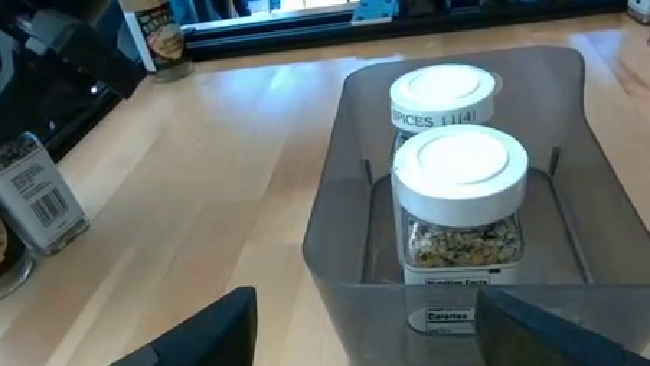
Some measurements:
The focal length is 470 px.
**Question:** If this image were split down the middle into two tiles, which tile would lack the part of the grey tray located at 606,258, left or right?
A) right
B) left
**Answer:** B

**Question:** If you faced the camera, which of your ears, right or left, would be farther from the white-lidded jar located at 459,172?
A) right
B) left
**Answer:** A

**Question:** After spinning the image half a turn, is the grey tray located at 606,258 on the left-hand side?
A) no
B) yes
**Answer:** B

